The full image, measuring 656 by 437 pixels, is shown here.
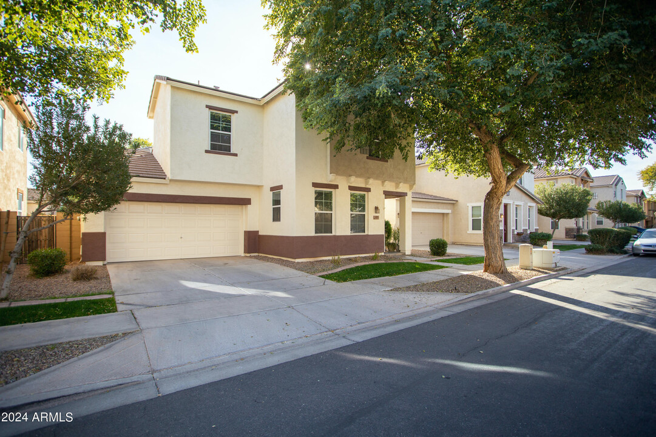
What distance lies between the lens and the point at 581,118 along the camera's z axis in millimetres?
9406

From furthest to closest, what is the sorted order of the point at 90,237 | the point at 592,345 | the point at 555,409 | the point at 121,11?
1. the point at 90,237
2. the point at 121,11
3. the point at 592,345
4. the point at 555,409

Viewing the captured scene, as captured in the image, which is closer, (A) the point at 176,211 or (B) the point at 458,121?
(B) the point at 458,121

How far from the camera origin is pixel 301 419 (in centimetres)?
328

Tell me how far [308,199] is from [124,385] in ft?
33.5

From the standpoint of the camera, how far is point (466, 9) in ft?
26.2

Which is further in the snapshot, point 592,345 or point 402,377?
point 592,345

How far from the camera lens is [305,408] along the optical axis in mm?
3473

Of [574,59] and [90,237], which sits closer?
[574,59]

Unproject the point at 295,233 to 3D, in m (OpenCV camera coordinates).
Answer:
(-1.30, 0.59, 13.25)

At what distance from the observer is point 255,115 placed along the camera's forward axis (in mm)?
15281

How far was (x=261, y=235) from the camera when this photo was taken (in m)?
15.5

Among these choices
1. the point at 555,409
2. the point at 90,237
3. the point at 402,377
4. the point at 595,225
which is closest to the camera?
the point at 555,409

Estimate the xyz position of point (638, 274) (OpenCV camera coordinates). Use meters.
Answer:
(11.51, 2.06, 12.34)

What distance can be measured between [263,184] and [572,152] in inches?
477

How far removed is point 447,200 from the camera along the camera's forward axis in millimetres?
25484

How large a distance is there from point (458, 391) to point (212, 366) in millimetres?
3118

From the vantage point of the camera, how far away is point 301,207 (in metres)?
13.4

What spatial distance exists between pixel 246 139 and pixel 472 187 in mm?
17534

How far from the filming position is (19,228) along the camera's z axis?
11.7 meters

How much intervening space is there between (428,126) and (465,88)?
6.09 ft

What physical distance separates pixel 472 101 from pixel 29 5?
9.85 meters

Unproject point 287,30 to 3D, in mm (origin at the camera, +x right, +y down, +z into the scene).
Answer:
(-1191, -5585, 9906)
